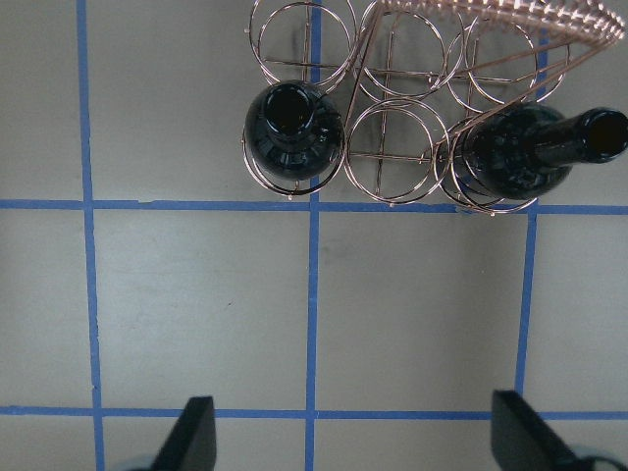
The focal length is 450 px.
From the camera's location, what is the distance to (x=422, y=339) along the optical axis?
1.682 ft

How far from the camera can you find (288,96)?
0.758 ft

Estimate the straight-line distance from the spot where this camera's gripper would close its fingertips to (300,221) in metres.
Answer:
0.345

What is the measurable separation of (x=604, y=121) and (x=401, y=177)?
0.864 ft

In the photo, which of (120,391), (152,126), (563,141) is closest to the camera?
(563,141)

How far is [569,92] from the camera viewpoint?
18.90 inches

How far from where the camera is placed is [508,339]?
20.20 inches

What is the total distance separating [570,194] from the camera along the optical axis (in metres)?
0.493

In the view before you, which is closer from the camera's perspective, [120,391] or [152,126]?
[152,126]

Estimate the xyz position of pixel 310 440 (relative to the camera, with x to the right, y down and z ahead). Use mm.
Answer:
(-11, 242, 527)

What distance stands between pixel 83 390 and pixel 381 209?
0.396m

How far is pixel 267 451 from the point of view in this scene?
52.9 centimetres

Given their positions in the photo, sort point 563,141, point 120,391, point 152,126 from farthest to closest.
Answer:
point 120,391 → point 152,126 → point 563,141

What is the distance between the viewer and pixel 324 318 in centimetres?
50.9

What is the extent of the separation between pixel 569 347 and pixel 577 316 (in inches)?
1.47

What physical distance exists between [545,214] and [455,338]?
16.8 centimetres

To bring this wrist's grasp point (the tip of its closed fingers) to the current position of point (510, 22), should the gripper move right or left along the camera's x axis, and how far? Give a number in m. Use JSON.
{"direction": "right", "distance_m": 0.061}

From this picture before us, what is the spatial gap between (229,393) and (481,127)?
0.391m

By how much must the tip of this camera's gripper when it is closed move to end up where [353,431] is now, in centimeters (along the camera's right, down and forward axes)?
(2.8, 17.1, 36.6)

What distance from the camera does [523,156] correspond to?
1.015 ft

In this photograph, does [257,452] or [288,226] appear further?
[257,452]

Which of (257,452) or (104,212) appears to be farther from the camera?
(257,452)

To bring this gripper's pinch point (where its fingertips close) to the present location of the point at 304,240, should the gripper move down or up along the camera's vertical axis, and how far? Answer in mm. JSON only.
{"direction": "up", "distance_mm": 51}

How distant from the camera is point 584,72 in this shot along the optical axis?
477mm

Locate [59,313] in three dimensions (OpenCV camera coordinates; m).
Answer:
(-0.292, 0.091, 0.507)

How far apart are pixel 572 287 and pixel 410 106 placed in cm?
27.0

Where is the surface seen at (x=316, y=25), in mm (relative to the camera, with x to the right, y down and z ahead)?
(-4, -215, 470)
